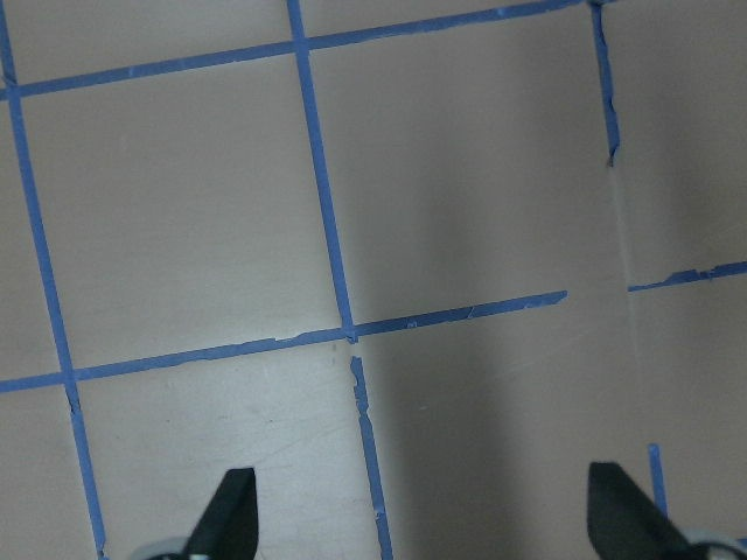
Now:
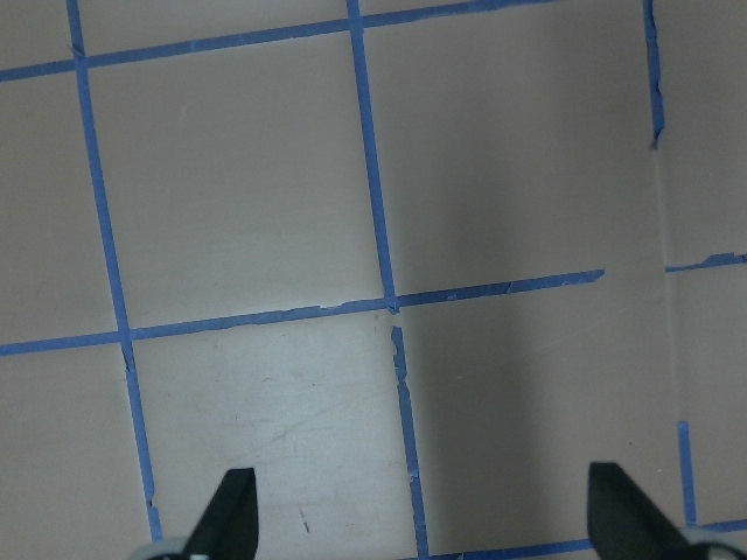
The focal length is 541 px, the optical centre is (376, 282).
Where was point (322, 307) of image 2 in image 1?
[277, 339]
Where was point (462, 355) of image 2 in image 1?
[425, 384]
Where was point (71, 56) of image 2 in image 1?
[3, 85]
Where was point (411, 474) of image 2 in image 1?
[377, 510]
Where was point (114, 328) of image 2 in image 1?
[57, 369]
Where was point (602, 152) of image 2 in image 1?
[559, 170]
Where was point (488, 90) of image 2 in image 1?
[440, 110]
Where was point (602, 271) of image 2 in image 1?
[565, 292]
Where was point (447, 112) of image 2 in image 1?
[399, 134]
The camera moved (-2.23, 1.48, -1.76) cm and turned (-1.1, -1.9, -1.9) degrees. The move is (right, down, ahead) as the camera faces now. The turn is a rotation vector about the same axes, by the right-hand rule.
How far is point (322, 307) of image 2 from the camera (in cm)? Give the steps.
Same point in image 1: (277, 339)
Lens distortion: small
With the camera's turn undone = (277, 339) rotated by (1.1, 1.9, 1.9) degrees = (294, 325)
Disparity in x = 294 − 322 = -28 px
Pixels from centre = 294 − 376 = -82 px
Depth = (focal length × move right − pixels from centre × move ahead) ÷ disparity = (541 × (-2.23) − (-82) × (-1.76)) ÷ (-28) = (-1206.43 − 144.32) ÷ (-28) = -1350.75 ÷ (-28) = 48.2 cm
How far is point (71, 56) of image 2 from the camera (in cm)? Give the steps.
Same point in image 1: (3, 85)
Lens distortion: small
With the camera's turn undone = (3, 85) rotated by (1.1, 1.9, 1.9) degrees = (33, 66)
Disparity in x = 33 − 71 = -38 px
Pixels from centre = 33 − 376 = -343 px
Depth = (focal length × move right − pixels from centre × move ahead) ÷ disparity = (541 × (-2.23) − (-343) × (-1.76)) ÷ (-38) = (-1206.43 − 603.68) ÷ (-38) = -1810.11 ÷ (-38) = 47.6 cm
